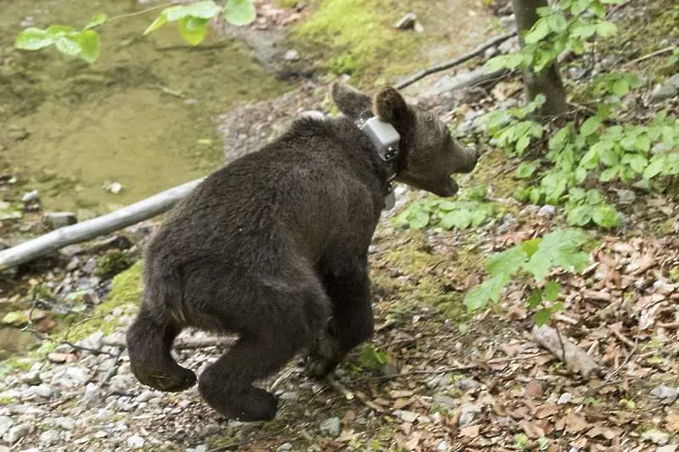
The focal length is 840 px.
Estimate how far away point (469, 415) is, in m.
4.672
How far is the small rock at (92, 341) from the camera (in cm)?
625.0
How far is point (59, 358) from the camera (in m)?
6.117
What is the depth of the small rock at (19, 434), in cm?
506.2
